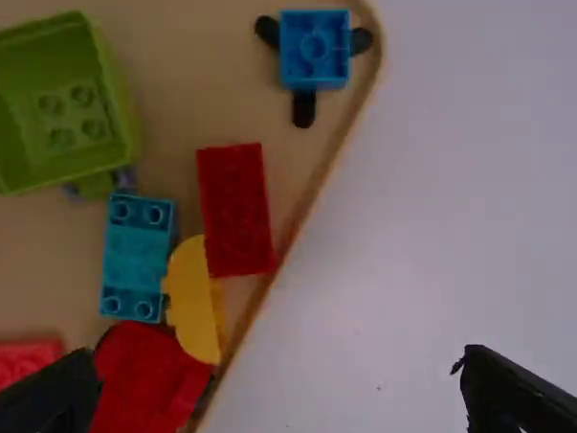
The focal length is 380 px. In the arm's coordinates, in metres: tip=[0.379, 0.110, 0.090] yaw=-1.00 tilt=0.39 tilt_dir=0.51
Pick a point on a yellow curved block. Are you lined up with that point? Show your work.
Yellow curved block: pixel (194, 300)
Spot straight below the gripper: (274, 280)
Error right in the picture ~ -0.039 m
Error up in the picture ~ -0.003 m
Picture right, in the arm's axes = (cos(yaw), sin(yaw)) = (cos(-1.00), sin(-1.00)) = (0.540, -0.841)
Picture up, in the arm's axes = (-sin(yaw), cos(yaw)) = (0.841, 0.540)
Move = error right * picture right + error up * picture up = -0.039 * (0.540, -0.841) + (-0.003) * (0.841, 0.540) = (-0.024, 0.031) m
New position = tip + move = (0.379, 0.110) + (-0.024, 0.031) = (0.355, 0.141) m
Length of the move = sqrt((-0.024)**2 + 0.031**2) = 0.039 m
Lined up (within 0.02 m)? 0.039 >= 0.02, so no
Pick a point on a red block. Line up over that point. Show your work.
Red block: pixel (236, 209)
Spot straight below the gripper: (274, 280)
Error right in the picture ~ -0.018 m
Error up in the picture ~ 0.040 m
Picture right, in the arm's axes = (cos(yaw), sin(yaw)) = (cos(-1.00), sin(-1.00)) = (0.540, -0.841)
Picture up, in the arm's axes = (-sin(yaw), cos(yaw)) = (0.841, 0.540)
Move = error right * picture right + error up * picture up = -0.018 * (0.540, -0.841) + 0.040 * (0.841, 0.540) = (0.024, 0.037) m
New position = tip + move = (0.379, 0.110) + (0.024, 0.037) = (0.403, 0.147) m
Length of the move = sqrt(0.024**2 + 0.037**2) = 0.044 m
Lined up already (within 0.02 m)? 0.044 >= 0.02, so no
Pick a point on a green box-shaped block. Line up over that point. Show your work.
Green box-shaped block: pixel (46, 113)
Spot straight below the gripper: (274, 280)
Error right in the picture ~ -0.107 m
Error up in the picture ~ 0.085 m
Picture right, in the arm's axes = (cos(yaw), sin(yaw)) = (cos(-1.00), sin(-1.00)) = (0.540, -0.841)
Picture up, in the arm's axes = (-sin(yaw), cos(yaw)) = (0.841, 0.540)
Move = error right * picture right + error up * picture up = -0.107 * (0.540, -0.841) + 0.085 * (0.841, 0.540) = (0.014, 0.136) m
New position = tip + move = (0.379, 0.110) + (0.014, 0.136) = (0.393, 0.246) m
Length of the move = sqrt(0.014**2 + 0.136**2) = 0.137 m
Lined up already (within 0.02 m)? 0.137 >= 0.02, so no
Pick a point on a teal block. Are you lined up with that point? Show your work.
Teal block: pixel (137, 257)
Spot straight below the gripper: (274, 280)
Error right in the picture ~ -0.069 m
Error up in the picture ~ 0.016 m
Picture right, in the arm's axes = (cos(yaw), sin(yaw)) = (cos(-1.00), sin(-1.00)) = (0.540, -0.841)
Picture up, in the arm's axes = (-sin(yaw), cos(yaw)) = (0.841, 0.540)
Move = error right * picture right + error up * picture up = -0.069 * (0.540, -0.841) + 0.016 * (0.841, 0.540) = (-0.024, 0.067) m
New position = tip + move = (0.379, 0.110) + (-0.024, 0.067) = (0.355, 0.177) m
Length of the move = sqrt((-0.024)**2 + 0.067**2) = 0.071 m
Lined up (within 0.02 m)? 0.071 >= 0.02, so no
